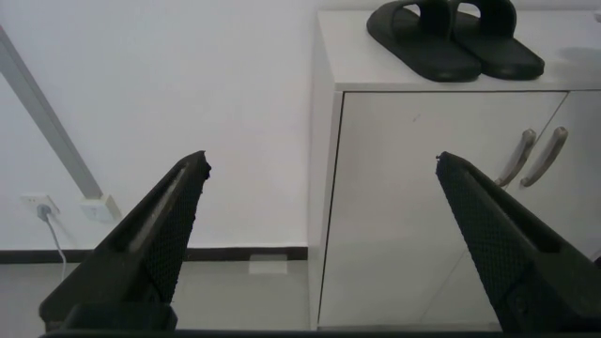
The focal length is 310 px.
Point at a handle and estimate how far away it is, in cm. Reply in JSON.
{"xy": [560, 134], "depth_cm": 33.8}
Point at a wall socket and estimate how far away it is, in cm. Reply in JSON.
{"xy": [32, 200], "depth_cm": 74.4}
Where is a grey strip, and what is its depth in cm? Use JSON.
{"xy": [13, 69], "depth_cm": 52.5}
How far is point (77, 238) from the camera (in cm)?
85.1
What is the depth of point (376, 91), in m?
0.296
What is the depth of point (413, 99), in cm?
30.5
